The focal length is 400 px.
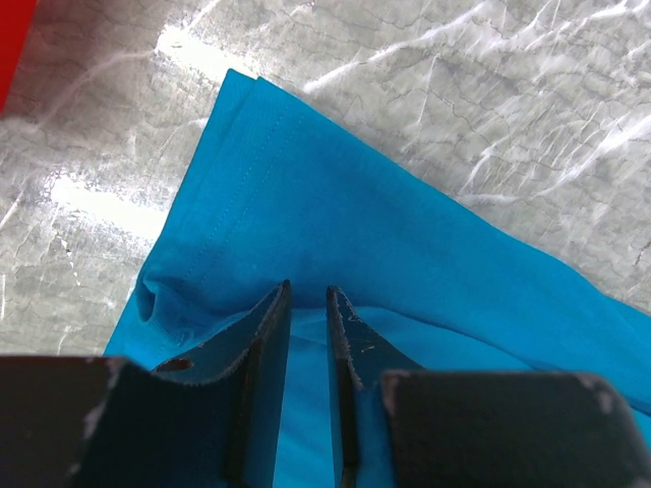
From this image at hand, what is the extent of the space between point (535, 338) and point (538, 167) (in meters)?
0.087

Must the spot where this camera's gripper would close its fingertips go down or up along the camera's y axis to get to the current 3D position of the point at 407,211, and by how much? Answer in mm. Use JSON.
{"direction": "up", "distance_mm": 33}

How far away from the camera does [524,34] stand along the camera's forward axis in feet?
0.541

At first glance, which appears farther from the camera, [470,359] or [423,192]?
[470,359]

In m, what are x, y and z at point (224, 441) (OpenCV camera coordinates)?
(-0.015, 0.030, 0.060)

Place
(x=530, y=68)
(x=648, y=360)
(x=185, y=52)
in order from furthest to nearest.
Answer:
(x=648, y=360) > (x=530, y=68) > (x=185, y=52)

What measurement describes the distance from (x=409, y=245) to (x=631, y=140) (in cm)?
11.9

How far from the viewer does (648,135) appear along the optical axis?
0.188m

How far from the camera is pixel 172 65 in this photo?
0.148 m

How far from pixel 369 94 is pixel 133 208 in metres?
0.107

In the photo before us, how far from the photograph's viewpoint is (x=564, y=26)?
0.167m

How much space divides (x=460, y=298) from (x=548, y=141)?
8.3cm

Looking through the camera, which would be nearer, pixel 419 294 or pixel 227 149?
pixel 227 149

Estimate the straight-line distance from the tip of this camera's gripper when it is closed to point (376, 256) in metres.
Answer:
0.045

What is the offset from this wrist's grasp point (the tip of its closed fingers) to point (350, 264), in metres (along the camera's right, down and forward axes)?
(0.018, -0.010, 0.030)

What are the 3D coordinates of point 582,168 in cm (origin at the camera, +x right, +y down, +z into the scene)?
(12.3, -3.7, 18.7)

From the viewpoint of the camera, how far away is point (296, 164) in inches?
6.36

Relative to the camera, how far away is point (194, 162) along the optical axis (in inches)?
6.21

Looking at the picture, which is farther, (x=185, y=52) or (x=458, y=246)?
(x=458, y=246)

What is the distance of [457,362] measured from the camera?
20.1cm

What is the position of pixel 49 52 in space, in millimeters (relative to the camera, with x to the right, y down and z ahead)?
(-98, -69, 141)

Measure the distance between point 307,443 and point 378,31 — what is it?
19.6cm

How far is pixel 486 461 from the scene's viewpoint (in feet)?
0.096

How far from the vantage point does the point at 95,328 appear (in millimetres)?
173

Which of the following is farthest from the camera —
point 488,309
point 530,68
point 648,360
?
point 648,360

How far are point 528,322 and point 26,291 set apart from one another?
0.759ft

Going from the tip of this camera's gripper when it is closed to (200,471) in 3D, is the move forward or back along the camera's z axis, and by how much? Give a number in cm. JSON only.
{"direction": "back", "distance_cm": 9.6}
